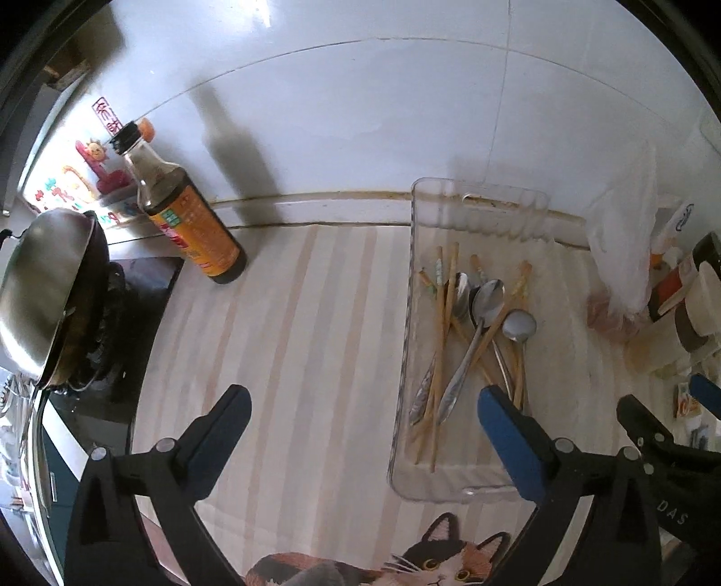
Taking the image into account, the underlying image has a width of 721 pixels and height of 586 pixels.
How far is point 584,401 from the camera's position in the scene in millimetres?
222

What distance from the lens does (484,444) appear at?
228mm

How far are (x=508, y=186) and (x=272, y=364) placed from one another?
0.337 meters

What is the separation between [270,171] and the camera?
0.305 meters

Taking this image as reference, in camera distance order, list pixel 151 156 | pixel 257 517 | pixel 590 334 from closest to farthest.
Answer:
pixel 151 156 < pixel 257 517 < pixel 590 334

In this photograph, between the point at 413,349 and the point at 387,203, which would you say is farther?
the point at 387,203

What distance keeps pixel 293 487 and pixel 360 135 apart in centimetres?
36.6

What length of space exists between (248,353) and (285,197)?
208 millimetres

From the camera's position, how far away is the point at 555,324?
264 mm

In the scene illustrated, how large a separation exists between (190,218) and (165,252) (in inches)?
9.29

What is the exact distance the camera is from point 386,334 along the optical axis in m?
0.290

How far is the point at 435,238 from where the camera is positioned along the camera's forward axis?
332mm

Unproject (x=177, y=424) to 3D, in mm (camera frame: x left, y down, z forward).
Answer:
(236, 151, 268)

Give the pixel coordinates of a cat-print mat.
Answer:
[442,559]

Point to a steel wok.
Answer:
(41,289)

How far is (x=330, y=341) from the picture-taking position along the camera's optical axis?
295 mm

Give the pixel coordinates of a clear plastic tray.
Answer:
(410, 343)

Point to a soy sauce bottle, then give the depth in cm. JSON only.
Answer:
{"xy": [189, 221], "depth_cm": 24.4}

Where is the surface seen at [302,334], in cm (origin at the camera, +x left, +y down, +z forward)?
(6.8, 3.2, 30.2)

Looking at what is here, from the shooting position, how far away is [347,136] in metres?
0.248

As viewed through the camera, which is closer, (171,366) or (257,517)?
(257,517)
